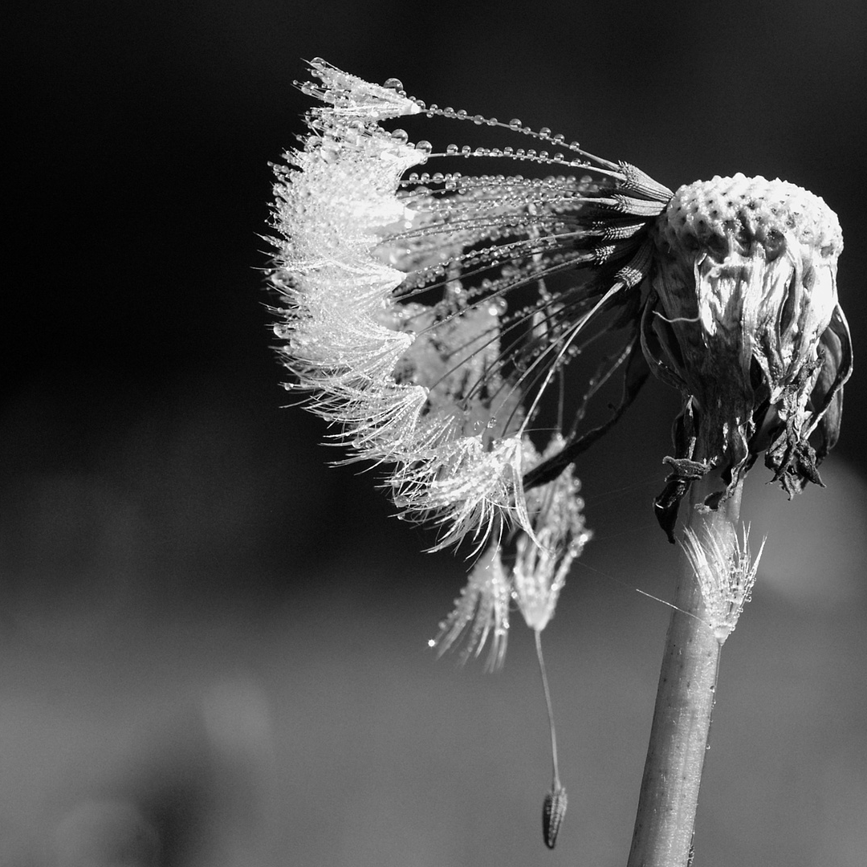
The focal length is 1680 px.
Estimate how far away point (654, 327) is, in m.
0.106
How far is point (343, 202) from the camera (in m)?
0.113
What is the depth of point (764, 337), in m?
0.104
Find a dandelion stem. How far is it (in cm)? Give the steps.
Pixel: (680, 726)
Endpoints: (657, 864), (737, 487)
Span in the image = sqrt((737 - 657)^2 + (864 - 487)^2) = 385 px
True span ≈ 2.4 cm
Distance from the camera = focal length * true span / span in the image = 1680 * 2.4 / 385 = 10.5 cm
